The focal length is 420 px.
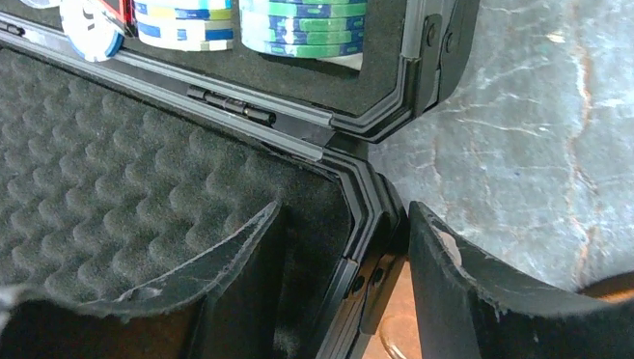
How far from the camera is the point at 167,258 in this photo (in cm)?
17.3

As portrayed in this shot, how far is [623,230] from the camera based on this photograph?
0.440 ft

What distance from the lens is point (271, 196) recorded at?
15.5cm

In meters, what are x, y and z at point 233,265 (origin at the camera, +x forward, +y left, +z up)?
(0.093, 0.018, -0.019)

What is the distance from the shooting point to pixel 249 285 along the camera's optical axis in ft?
0.308

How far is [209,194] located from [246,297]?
0.286 feet

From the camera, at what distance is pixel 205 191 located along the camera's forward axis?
0.174m

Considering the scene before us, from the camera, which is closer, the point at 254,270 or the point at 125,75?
the point at 254,270

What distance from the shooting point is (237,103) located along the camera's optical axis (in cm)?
15.3

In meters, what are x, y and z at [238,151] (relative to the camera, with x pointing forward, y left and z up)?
(0.167, 0.030, 0.011)

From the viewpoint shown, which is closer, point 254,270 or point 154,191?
point 254,270

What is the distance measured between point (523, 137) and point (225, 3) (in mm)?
112

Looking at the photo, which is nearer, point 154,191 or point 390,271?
point 390,271

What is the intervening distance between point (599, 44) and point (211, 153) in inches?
5.68

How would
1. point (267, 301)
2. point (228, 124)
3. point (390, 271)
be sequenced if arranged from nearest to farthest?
1. point (267, 301)
2. point (390, 271)
3. point (228, 124)

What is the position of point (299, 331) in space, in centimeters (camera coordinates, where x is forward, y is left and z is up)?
(13.0, 0.5, -4.6)

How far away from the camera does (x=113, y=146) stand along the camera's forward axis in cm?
20.6

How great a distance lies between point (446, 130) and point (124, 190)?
0.145 metres

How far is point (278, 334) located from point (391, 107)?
7.8 centimetres

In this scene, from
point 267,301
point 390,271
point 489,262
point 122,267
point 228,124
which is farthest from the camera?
point 122,267

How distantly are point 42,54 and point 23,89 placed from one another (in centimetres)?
2.7

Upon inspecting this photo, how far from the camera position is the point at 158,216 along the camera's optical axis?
18.3 centimetres

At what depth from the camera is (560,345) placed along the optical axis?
45 millimetres
